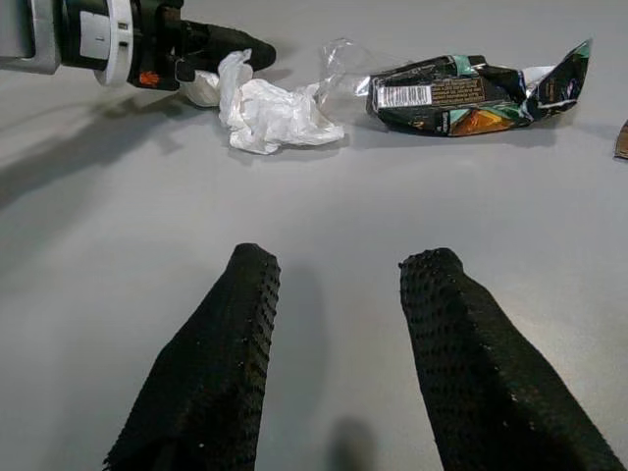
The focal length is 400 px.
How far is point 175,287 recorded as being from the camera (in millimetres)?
174

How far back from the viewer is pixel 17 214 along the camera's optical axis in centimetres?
22.6

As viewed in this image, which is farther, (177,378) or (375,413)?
(375,413)

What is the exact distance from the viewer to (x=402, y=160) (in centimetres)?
21.9

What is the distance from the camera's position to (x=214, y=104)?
283 mm

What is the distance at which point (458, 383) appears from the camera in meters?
0.070

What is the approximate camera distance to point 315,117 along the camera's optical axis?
0.232m

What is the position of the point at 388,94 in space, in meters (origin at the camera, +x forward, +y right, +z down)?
(0.222, 0.041, -0.075)

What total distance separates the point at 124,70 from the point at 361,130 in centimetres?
14.6

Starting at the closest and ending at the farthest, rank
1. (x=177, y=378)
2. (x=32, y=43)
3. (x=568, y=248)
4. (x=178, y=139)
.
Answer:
1. (x=177, y=378)
2. (x=568, y=248)
3. (x=32, y=43)
4. (x=178, y=139)

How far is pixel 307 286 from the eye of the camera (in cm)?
16.7

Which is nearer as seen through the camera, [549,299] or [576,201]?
[549,299]

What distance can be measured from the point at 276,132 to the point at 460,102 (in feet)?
0.340

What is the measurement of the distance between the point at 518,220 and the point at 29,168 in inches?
11.43

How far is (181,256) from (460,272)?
5.47 inches

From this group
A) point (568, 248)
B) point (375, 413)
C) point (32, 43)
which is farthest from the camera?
point (32, 43)

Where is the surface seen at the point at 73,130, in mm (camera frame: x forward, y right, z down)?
(289, -175, -72)

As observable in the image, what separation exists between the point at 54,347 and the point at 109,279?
0.035 metres

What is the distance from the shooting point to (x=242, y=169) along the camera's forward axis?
9.07 inches

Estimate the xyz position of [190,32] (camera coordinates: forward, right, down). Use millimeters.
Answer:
(249, -77, -123)

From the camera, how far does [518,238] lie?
17.1 cm

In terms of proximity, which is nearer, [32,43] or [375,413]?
[375,413]

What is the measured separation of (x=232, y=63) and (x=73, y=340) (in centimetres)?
17.8
